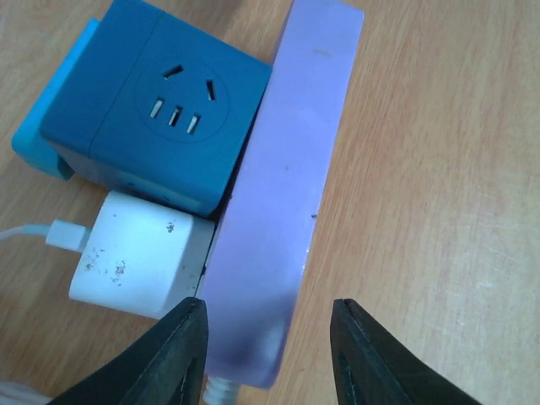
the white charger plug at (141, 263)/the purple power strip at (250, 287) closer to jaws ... purple power strip
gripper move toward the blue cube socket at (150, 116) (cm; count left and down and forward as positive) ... [+4, -5, +4]
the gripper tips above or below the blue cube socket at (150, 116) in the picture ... below
